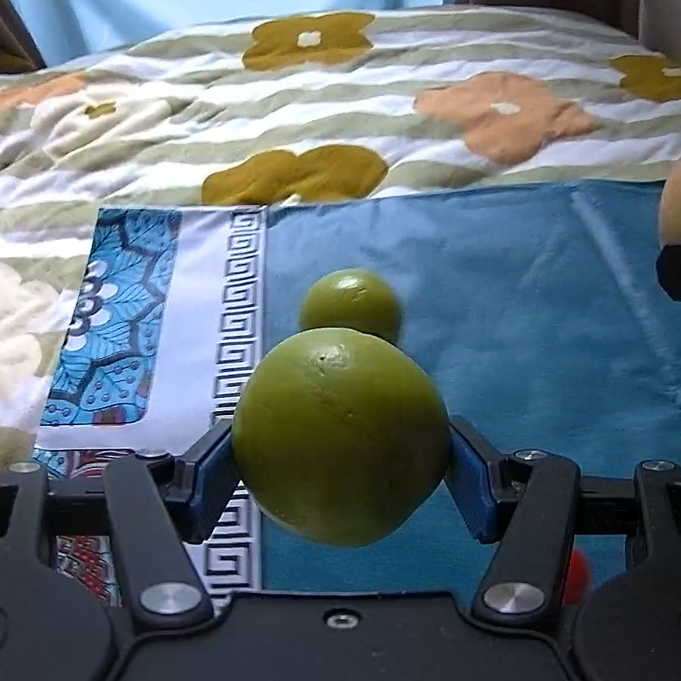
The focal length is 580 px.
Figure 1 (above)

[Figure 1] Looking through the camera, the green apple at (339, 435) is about 12 centimetres away.
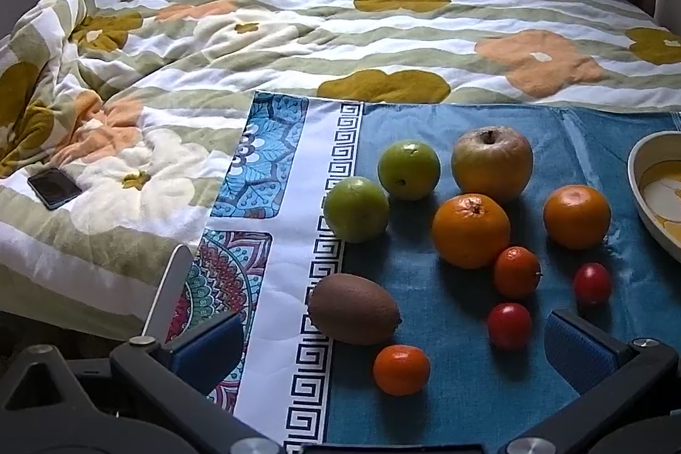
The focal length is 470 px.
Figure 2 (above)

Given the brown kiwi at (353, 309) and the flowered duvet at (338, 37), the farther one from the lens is the flowered duvet.
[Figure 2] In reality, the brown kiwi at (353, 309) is 6 centimetres wide.
